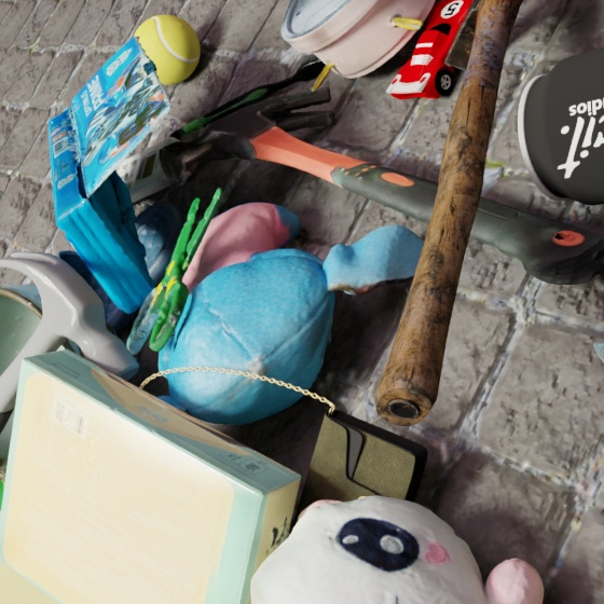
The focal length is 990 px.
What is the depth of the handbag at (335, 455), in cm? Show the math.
Endpoints: (158, 372), (414, 499)
Physical size ~ 16.1 cm
Apparent size = sqrt((414 - 158)**2 + (499 - 372)**2) = 286 px
Depth = focal length * physical size / apparent size = 990 * 16.1 / 286 = 55.7 cm
